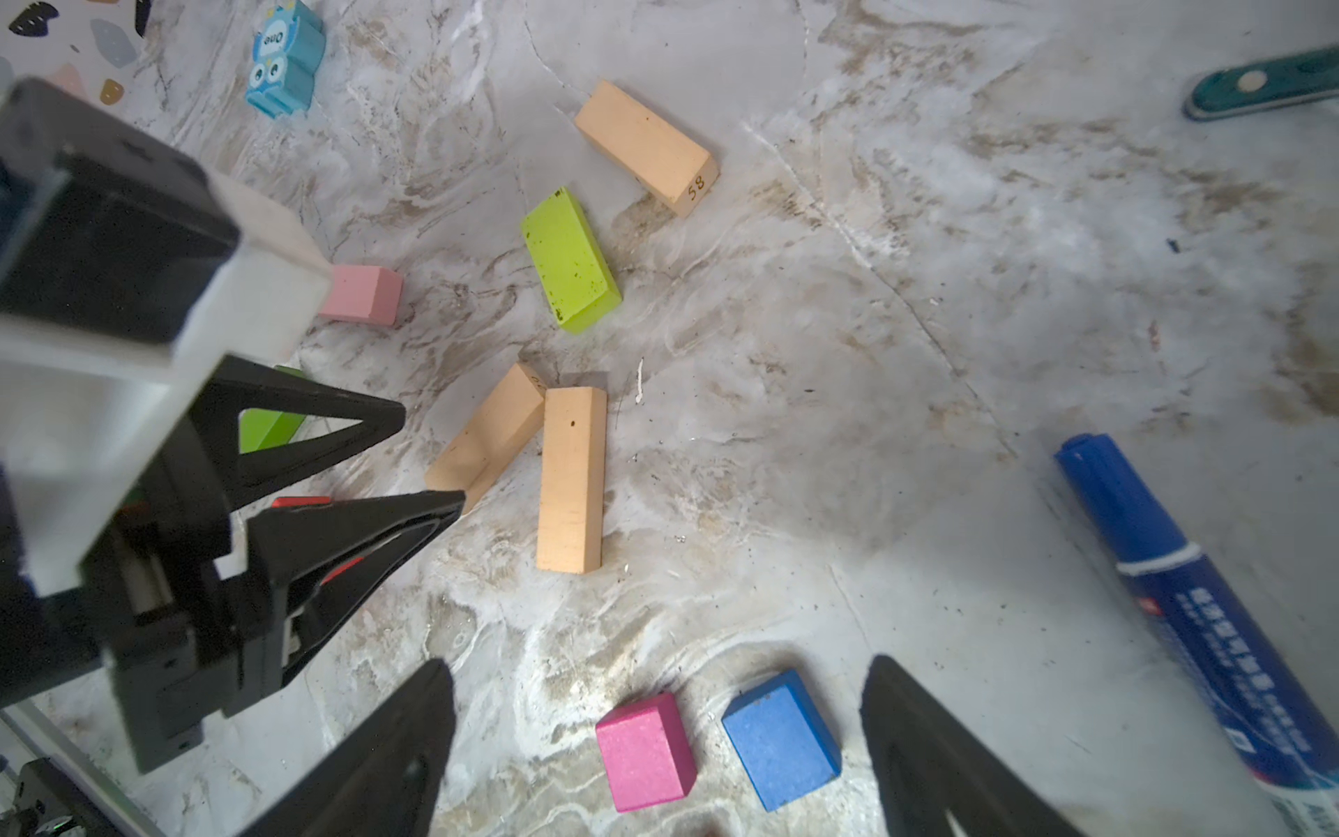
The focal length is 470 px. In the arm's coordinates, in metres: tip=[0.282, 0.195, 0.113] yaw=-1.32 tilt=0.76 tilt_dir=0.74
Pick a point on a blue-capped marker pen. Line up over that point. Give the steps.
Blue-capped marker pen: pixel (1188, 616)
Where the gripper would land: (757, 600)
Error right in the picture: about 0.118 m
Error up in the picture: about 0.005 m (as if seen from straight overhead; perspective puts the point's pixel below the landing spot)
Picture right, in the arm's axes = (cos(yaw), sin(yaw)) = (cos(-1.32), sin(-1.32)) = (0.248, -0.969)
Picture up, in the arm's axes = (-sin(yaw), cos(yaw)) = (0.969, 0.248)
Move = error right * picture right + error up * picture up = 0.118 * (0.248, -0.969) + 0.005 * (0.969, 0.248) = (0.034, -0.113) m
Target = tip + move = (0.282, 0.195) + (0.034, -0.113) = (0.316, 0.082) m
Length of the move = sqrt(0.034^2 + (-0.113)^2) = 0.118 m
Lined up before moving (within 0.02 m)? 0.118 >= 0.02, so no
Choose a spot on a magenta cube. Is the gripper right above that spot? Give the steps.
Magenta cube: pixel (646, 750)
Where the gripper would land: (757, 600)
Error right in the picture: about -0.041 m
Error up in the picture: about -0.050 m
Picture right, in the arm's axes = (cos(yaw), sin(yaw)) = (cos(-1.32), sin(-1.32)) = (0.248, -0.969)
Picture up, in the arm's axes = (-sin(yaw), cos(yaw)) = (0.969, 0.248)
Move = error right * picture right + error up * picture up = -0.041 * (0.248, -0.969) + (-0.050) * (0.969, 0.248) = (-0.059, 0.027) m
Target = tip + move = (0.282, 0.195) + (-0.059, 0.027) = (0.223, 0.222) m
Length of the move = sqrt((-0.059)^2 + 0.027^2) = 0.065 m
Lined up (within 0.02 m)? 0.065 >= 0.02, so no
